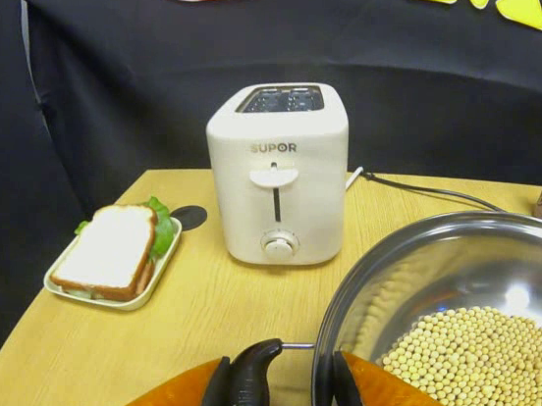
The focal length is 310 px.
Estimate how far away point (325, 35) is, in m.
0.425
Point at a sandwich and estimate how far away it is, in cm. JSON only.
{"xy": [120, 246], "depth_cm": 27.9}
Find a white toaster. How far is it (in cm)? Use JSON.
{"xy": [277, 130], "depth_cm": 22.5}
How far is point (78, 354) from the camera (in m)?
0.211
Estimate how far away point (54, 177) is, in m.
0.489
